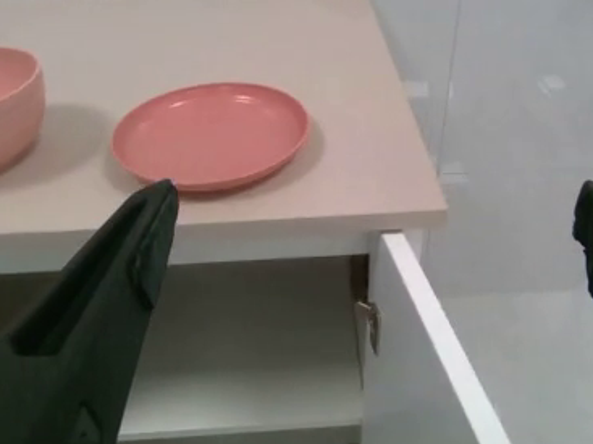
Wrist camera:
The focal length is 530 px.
1. Which lies at a shorter distance from the camera: point (574, 347) or point (191, 291)?
Of point (574, 347) and point (191, 291), the one in front from the camera's view is point (191, 291).
2. Which object lies further away from the lens, point (75, 173) or point (488, 367)?
When point (75, 173) and point (488, 367) are compared by camera distance, the farther is point (488, 367).
3. Judging from the image, how far is point (13, 168) from point (233, 147)?
The distance of point (13, 168) from point (233, 147) is about 18.7 cm.
4. Find the depth of point (13, 168).
The distance between the lens and point (13, 168) is 47.3 cm.
5. For the log: distance between point (75, 173) and point (191, 291)?
The actual distance between point (75, 173) and point (191, 291) is close to 38.5 cm.
6. Camera-to-point (233, 147) range?
Along the camera's viewing axis, point (233, 147) is 47.8 cm out.
